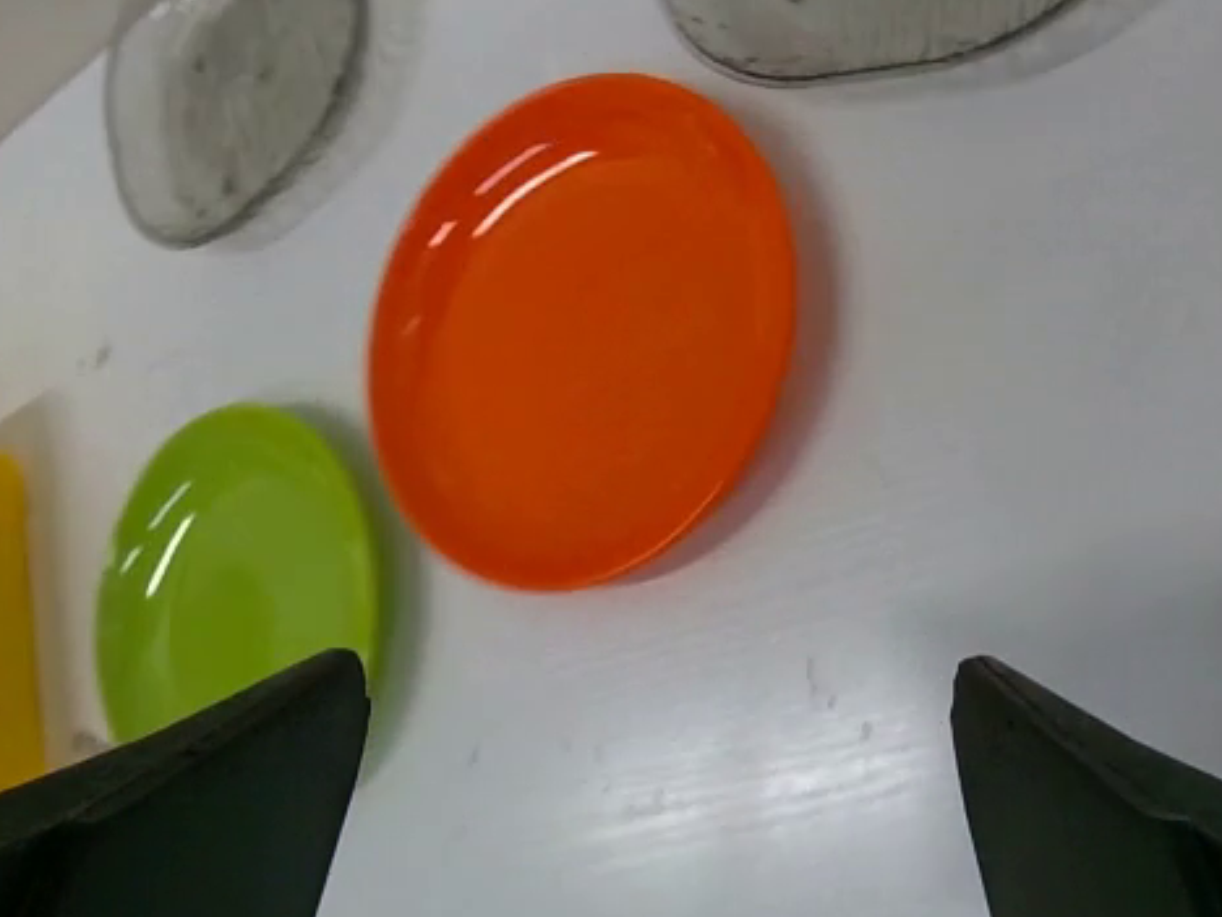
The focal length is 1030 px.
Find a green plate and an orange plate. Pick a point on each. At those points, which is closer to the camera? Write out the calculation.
Green plate: at (238, 573), depth ≈ 37.4 cm
Orange plate: at (580, 351), depth ≈ 30.6 cm
Comparison: 30.6 < 37.4
Closer: orange plate
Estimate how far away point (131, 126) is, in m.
0.43
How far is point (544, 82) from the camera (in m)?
0.33
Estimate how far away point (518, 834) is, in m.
0.30
